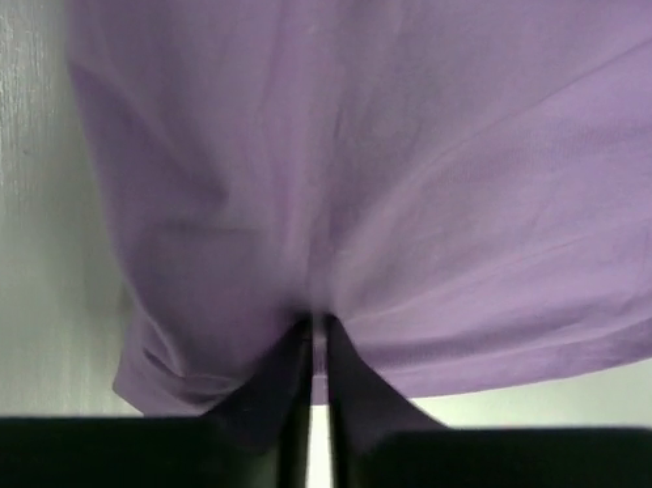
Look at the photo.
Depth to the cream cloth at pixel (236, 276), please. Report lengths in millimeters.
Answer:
not in the image
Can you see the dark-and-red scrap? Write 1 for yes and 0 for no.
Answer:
0
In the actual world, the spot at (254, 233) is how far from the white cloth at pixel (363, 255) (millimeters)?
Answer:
no white cloth visible
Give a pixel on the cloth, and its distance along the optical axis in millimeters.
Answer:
(418, 147), 140 mm
